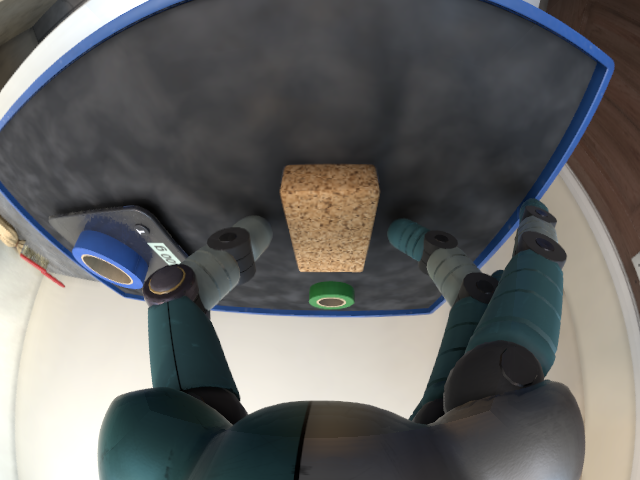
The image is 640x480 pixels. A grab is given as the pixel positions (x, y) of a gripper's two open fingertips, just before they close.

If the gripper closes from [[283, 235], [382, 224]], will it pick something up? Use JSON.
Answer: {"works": true}

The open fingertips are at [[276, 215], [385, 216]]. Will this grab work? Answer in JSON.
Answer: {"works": true}

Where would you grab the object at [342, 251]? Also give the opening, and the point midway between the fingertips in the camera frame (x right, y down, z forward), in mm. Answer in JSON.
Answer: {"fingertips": [[280, 218], [381, 217]], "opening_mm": 83, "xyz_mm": [9, -18, 204]}

